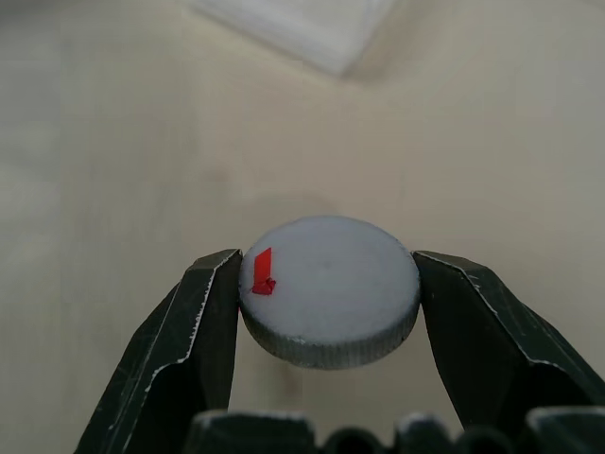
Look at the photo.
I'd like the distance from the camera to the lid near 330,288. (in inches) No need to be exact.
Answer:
Approx. 3 inches.
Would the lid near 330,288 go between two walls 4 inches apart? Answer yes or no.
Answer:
Yes.
